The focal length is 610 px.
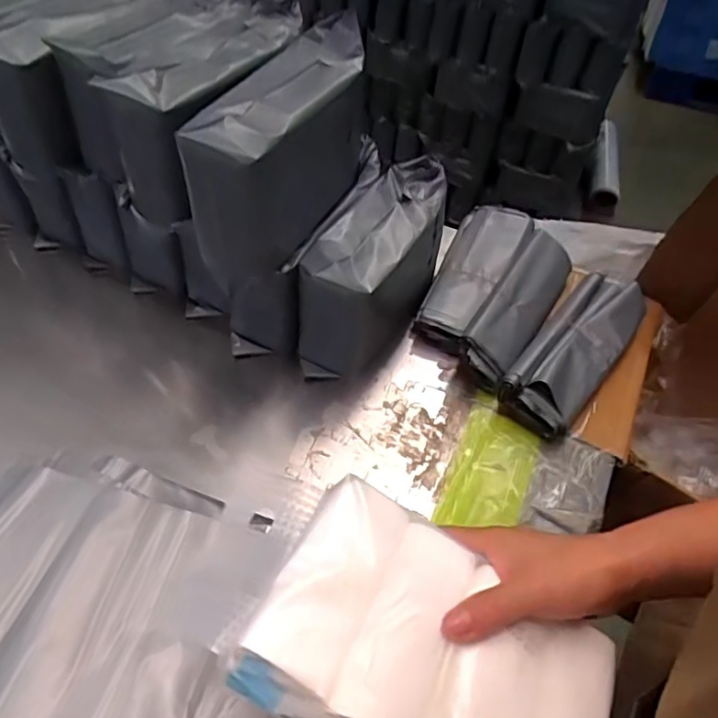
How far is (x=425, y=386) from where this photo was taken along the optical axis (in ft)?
1.938

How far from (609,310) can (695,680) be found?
38.1 centimetres

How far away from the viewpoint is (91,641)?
429 millimetres

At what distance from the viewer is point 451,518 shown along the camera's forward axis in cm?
51.4

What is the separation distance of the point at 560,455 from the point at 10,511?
0.467 meters

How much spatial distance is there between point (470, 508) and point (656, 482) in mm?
184

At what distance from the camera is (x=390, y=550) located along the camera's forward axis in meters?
0.347

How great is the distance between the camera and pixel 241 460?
54.0cm

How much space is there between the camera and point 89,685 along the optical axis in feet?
1.351

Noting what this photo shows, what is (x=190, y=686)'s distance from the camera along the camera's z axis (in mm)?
417

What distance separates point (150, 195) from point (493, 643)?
46.3 centimetres

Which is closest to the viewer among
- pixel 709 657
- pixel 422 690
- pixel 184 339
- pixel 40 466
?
pixel 709 657

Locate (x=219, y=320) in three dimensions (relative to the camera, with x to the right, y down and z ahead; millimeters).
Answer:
(-146, -41, 631)

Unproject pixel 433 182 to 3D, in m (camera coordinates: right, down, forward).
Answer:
(0.070, -0.166, 0.569)

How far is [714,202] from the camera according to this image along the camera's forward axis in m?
0.533

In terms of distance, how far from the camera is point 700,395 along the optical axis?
2.184ft

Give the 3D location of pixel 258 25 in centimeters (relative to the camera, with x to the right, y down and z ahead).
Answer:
(-9.1, -30.2, 54.7)

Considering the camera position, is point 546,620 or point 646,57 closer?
point 546,620

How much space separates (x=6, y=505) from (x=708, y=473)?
768mm

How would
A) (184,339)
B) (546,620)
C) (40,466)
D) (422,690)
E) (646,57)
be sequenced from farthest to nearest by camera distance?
(646,57) > (184,339) > (40,466) > (546,620) > (422,690)

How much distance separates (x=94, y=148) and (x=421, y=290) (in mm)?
343

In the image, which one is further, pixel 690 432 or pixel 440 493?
pixel 690 432

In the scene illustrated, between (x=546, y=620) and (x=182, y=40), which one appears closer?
(x=546, y=620)
